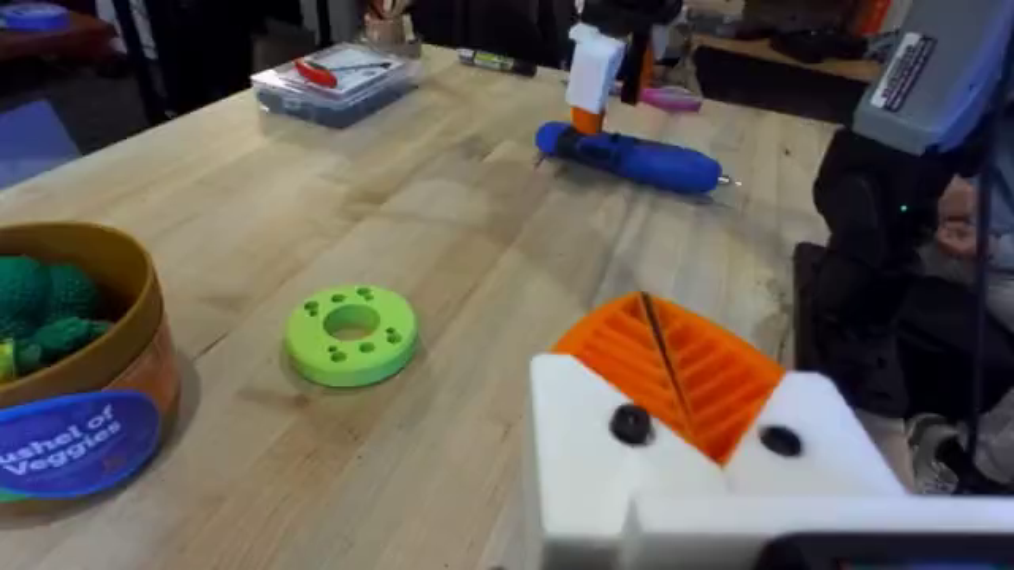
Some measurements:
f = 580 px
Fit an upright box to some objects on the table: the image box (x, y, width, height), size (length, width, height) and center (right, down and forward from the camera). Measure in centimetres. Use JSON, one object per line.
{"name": "green ring", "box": [285, 285, 132, 103], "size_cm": [8.3, 8.2, 2.1], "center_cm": [-10.5, 3.7, 39.4]}

